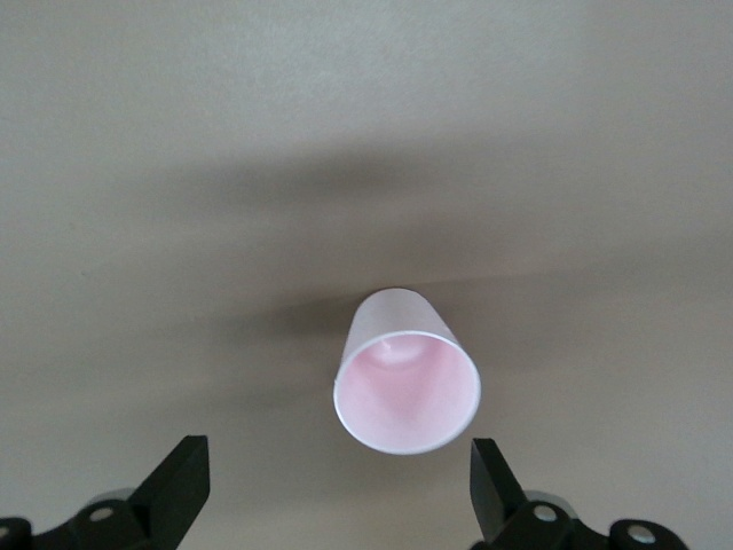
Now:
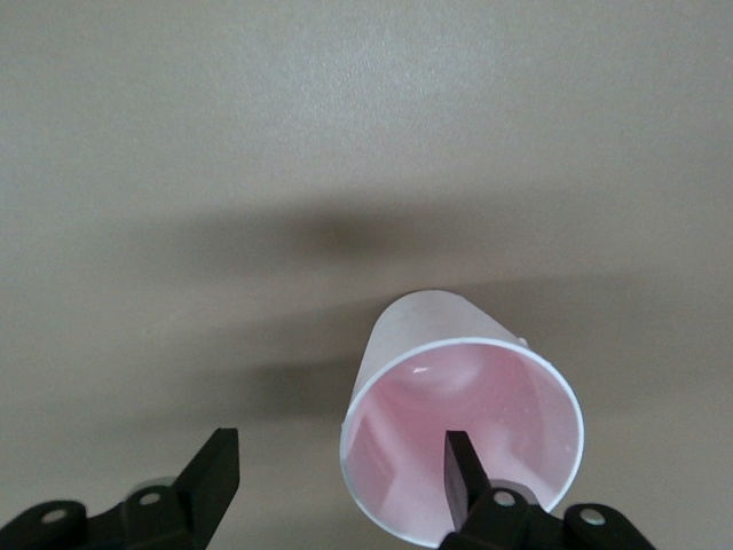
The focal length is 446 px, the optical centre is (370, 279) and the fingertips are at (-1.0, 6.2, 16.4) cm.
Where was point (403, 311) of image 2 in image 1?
[378, 304]
